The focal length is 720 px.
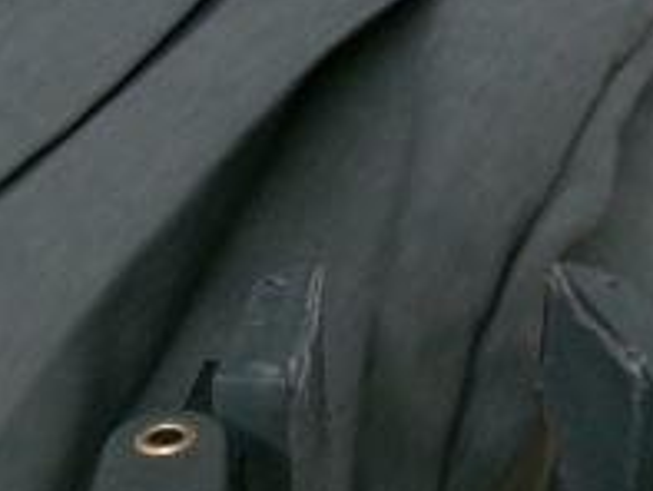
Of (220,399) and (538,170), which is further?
(538,170)

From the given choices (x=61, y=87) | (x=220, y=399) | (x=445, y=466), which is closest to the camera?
(x=220, y=399)

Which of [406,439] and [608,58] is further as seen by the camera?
[608,58]

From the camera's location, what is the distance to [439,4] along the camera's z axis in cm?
18.5

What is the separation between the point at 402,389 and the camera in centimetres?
12.7

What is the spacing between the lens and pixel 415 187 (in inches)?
6.18

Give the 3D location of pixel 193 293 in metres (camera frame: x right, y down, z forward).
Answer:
(-0.029, 0.011, 0.163)

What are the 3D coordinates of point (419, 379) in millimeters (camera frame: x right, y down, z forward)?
(17, 24, 128)

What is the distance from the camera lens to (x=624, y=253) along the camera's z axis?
148 mm

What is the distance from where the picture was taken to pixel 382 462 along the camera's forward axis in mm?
118

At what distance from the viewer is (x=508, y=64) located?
0.168m

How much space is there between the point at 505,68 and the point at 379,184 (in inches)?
1.61

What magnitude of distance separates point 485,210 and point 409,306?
0.093 feet

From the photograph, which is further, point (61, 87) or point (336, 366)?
point (61, 87)

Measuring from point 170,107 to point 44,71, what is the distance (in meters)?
0.039

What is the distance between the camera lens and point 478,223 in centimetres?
14.7

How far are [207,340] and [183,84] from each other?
0.070 metres

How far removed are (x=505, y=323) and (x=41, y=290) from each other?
0.316 ft

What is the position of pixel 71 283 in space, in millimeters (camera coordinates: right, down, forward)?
(-53, 8, 155)

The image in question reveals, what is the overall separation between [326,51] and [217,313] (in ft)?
0.233

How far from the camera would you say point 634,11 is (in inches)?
6.82

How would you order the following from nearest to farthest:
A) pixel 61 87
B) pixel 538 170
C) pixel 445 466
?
pixel 445 466 < pixel 538 170 < pixel 61 87

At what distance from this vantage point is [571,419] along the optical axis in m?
0.085
